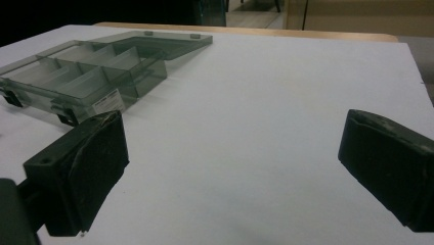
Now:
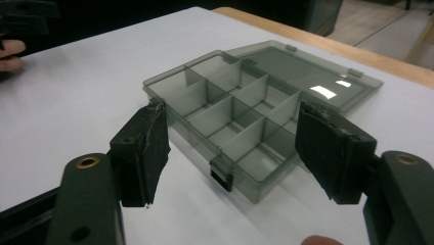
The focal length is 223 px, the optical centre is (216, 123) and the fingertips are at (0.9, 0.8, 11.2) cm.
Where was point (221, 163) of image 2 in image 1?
[57, 101]
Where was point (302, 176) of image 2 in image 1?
[144, 103]
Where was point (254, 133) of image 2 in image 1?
[96, 79]
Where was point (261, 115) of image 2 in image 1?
[99, 66]
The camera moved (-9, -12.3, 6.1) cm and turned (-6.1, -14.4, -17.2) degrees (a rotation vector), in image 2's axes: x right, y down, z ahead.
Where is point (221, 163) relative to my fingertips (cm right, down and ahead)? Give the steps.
Match in image 1: (57, 101)
Lens distortion: small
Without the rotation = (57, 101) rotated by (6.1, 14.4, 17.2) degrees = (142, 47)
Disparity in y = 47 - 163 = -116 px
Pixels from centre = 47 - 123 = -76 px
Depth = (focal length * move down - pixels from centre * move ahead) / disparity = (223 * (-12.3) - (-76) * 6.1) / (-116) = (-2742.9 - (-463.6)) / (-116) = -2279.3 / (-116) = 19.6 cm
Right of the camera = (x - centre x) * depth / focal length = (221 - 216) * 19.6 / 223 = 0.4 cm
Down from the camera = (y - centre y) * depth / focal length = (163 - 123) * 19.6 / 223 = 3.5 cm
Offset = (right, down, depth) - fingertips = (0.4, 3.5, 19.6) - (0.9, 0.8, 11.2) = (-0.5, 2.7, 8.4) cm
Between the fingers? no
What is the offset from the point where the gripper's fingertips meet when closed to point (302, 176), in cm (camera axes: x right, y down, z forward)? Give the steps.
Match in image 1: (144, 103)
Lens distortion: small
Without the rotation = (144, 103) rotated by (6.1, 14.4, 17.2) degrees = (213, 69)
Disparity in y = 69 - 176 = -107 px
Pixels from centre = 69 - 123 = -54 px
Depth = (focal length * move down - pixels from centre * move ahead) / disparity = (223 * (-12.3) - (-54) * 6.1) / (-107) = (-2742.9 - (-329.4)) / (-107) = -2413.5 / (-107) = 22.6 cm
Right of the camera = (x - centre x) * depth / focal length = (302 - 216) * 22.6 / 223 = 8.7 cm
Down from the camera = (y - centre y) * depth / focal length = (176 - 123) * 22.6 / 223 = 5.4 cm
Offset = (right, down, depth) - fingertips = (8.7, 5.4, 22.6) - (0.9, 0.8, 11.2) = (7.8, 4.6, 11.4) cm
Between the fingers? no
